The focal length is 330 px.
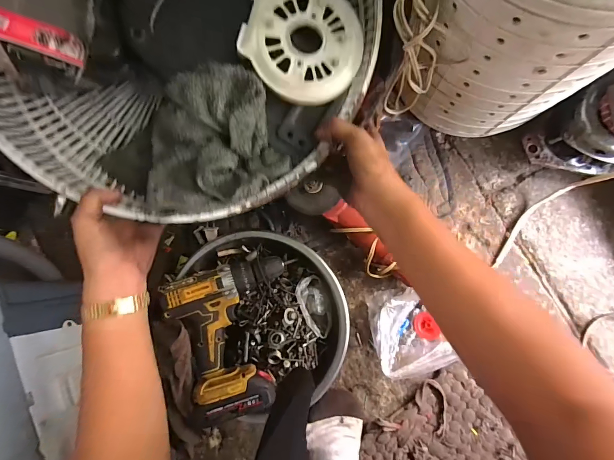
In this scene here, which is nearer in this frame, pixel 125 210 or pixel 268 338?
pixel 125 210

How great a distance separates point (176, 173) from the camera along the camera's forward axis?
346 millimetres

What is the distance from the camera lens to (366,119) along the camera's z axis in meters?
0.376

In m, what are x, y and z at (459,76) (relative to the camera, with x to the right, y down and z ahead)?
(0.183, -0.185, 0.393)

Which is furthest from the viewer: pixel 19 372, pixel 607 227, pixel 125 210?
pixel 607 227

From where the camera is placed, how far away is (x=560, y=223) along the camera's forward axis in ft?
1.825

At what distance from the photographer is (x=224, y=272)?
50.9cm

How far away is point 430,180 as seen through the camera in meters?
0.583

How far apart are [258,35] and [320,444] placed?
1.987 ft

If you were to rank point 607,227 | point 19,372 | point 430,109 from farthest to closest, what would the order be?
point 607,227 → point 430,109 → point 19,372

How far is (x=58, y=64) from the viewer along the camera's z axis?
33.6cm

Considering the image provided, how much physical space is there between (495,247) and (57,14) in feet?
2.241

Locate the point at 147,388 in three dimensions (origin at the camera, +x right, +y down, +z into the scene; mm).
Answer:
(-165, 164, 339)

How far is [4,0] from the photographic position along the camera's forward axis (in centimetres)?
33.2

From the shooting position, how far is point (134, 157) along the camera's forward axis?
0.362 metres

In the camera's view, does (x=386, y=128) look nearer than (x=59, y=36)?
No

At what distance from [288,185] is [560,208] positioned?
19.75 inches

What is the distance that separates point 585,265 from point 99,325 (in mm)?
710

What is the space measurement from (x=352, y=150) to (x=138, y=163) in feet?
0.775

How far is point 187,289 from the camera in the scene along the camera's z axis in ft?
1.627

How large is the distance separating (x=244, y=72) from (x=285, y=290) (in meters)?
0.327

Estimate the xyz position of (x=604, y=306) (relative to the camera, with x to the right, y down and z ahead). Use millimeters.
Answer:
(492, 127, 542)

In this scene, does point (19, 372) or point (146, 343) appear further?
point (19, 372)
